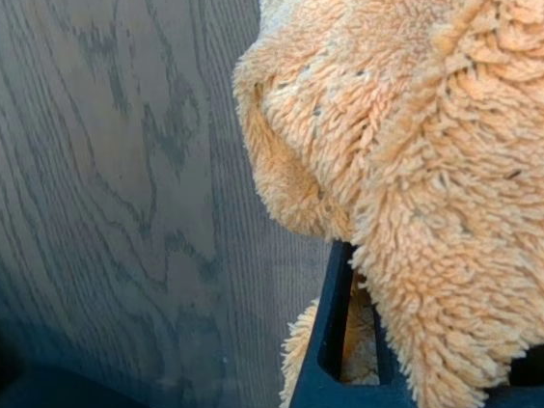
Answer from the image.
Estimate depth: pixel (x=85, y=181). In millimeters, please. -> 471 mm.
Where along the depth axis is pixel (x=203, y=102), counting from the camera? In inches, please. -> 16.9 in.
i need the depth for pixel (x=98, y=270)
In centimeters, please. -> 50.2 cm.
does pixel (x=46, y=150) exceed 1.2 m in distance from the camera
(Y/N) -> N.
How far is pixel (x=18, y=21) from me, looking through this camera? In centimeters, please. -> 42.8 cm.
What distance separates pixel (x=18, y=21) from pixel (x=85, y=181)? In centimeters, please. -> 11.3 cm.
